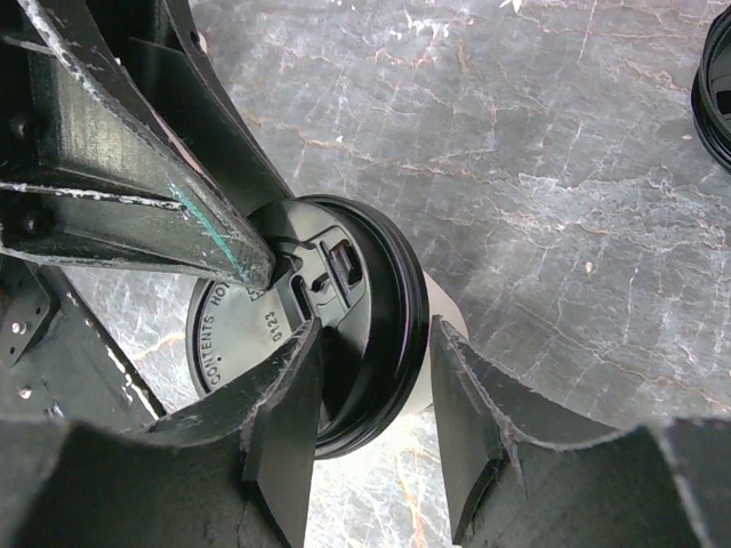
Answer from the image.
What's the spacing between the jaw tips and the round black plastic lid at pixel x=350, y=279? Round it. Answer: 2 centimetres
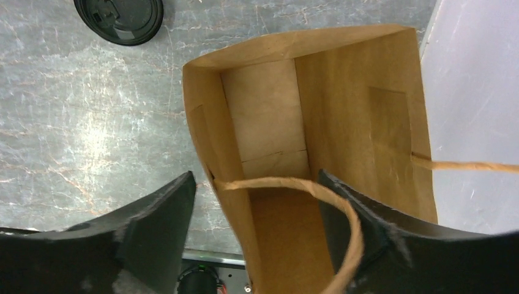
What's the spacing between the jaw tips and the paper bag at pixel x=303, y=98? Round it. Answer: 26 centimetres
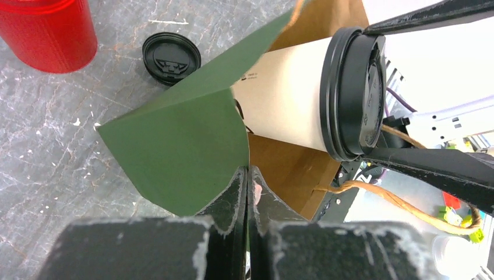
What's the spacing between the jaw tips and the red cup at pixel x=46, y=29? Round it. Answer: 29 centimetres
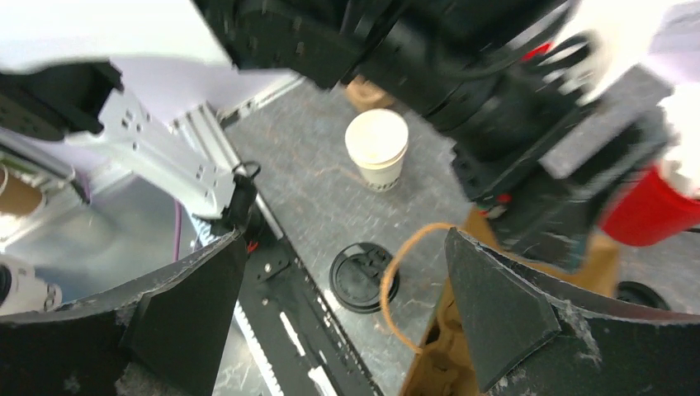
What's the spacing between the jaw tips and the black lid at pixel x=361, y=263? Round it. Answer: 31 centimetres
